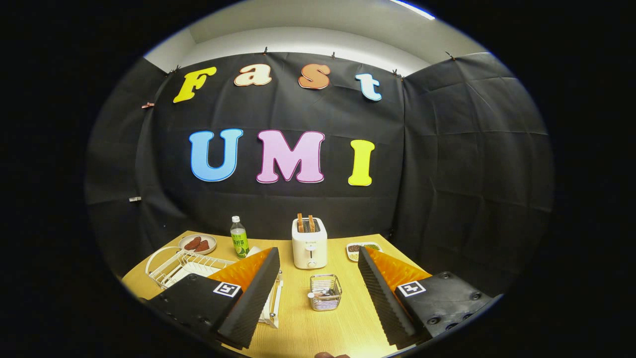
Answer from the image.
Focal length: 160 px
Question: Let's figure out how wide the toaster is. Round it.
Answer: 0.12 m

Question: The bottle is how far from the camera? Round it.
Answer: Roughly 0.50 m.

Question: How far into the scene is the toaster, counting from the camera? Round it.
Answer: Looks like 0.49 m.

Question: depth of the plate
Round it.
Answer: Depth: 0.50 m.

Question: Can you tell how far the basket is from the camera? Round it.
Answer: It's 0.36 m away.

